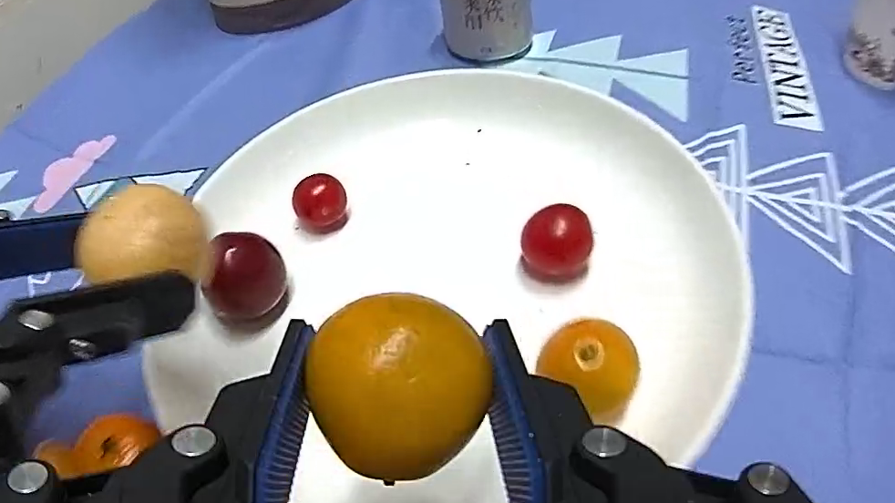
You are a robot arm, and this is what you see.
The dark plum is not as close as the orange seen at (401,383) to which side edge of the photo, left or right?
right
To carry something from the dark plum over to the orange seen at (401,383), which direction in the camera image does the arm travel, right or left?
right
